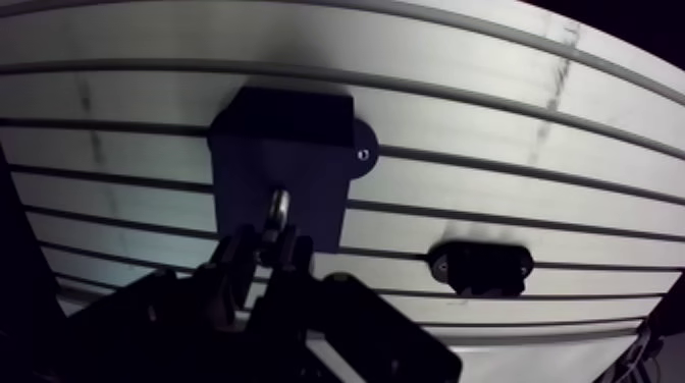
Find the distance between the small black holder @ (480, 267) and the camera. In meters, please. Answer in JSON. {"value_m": 0.317}
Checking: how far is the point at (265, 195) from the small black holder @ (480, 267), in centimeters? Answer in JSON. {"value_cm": 20.3}
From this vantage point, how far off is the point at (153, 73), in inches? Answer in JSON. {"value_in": 9.3}
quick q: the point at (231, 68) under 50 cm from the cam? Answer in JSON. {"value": true}
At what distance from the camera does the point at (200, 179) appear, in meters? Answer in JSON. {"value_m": 0.289}
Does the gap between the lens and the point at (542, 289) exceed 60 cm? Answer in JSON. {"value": false}
